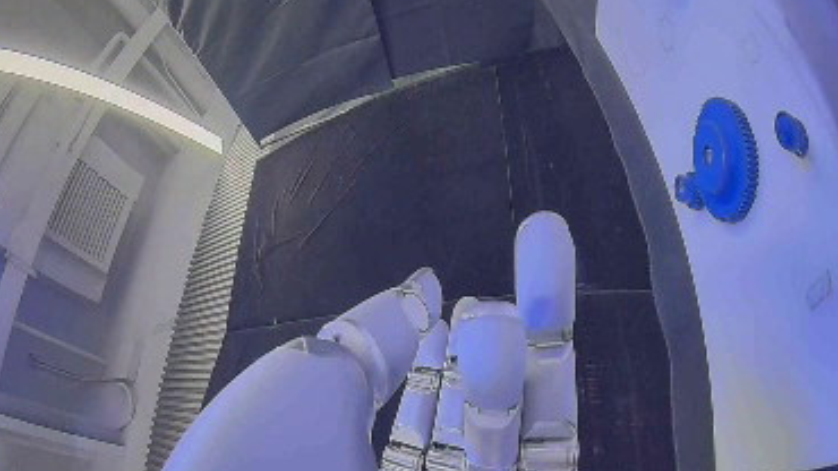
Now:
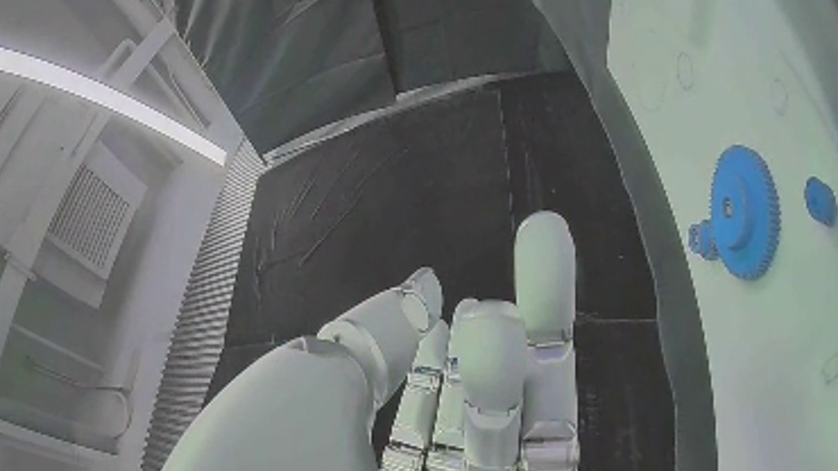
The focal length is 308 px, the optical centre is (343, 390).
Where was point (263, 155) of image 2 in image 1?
[260, 140]
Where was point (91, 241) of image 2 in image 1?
[90, 234]
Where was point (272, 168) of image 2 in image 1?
[270, 153]
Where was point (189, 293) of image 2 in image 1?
[189, 281]
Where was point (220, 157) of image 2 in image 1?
[218, 145]
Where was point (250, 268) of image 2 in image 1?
[250, 253]
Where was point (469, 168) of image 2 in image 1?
[466, 146]
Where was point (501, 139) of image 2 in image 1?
[497, 116]
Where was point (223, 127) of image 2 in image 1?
[218, 115]
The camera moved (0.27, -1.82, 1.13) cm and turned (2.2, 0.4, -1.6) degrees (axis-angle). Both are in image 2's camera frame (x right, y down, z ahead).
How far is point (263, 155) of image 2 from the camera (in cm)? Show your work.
Match in image 1: (260, 140)
Lens distortion: too large to triangulate
Depth by eye ~ 137.5 cm
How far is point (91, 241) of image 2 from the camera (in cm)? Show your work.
Match in image 1: (90, 234)
Lens distortion: too large to triangulate
Depth by eye ~ 140.0 cm
